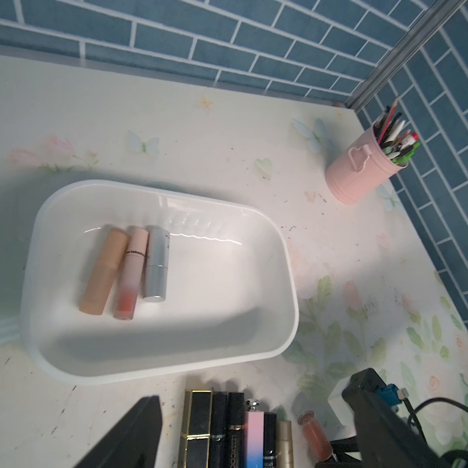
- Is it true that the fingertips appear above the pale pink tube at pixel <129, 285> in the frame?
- No.
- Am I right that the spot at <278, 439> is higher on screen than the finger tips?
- No.
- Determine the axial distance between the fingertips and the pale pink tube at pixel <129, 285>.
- To be level with the pale pink tube at pixel <129, 285>, the gripper must still advance 6.3 in.
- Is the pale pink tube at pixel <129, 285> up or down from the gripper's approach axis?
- To aim directly at the pale pink tube at pixel <129, 285>, the end effector must shift, in its own frame, down.
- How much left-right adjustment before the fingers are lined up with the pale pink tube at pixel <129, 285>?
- The side-to-side move that centers the gripper on the pale pink tube at pixel <129, 285> is 5.1 in to the left.
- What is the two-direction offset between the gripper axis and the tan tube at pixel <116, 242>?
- To center the tan tube at pixel <116, 242> on the tool axis, the gripper moves 5.8 in to the left and 1.1 in down.
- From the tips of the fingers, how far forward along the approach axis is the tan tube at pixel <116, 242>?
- Projected onto the approach axis, the distance from the fingertips to the tan tube at pixel <116, 242> comes to 7.2 in.
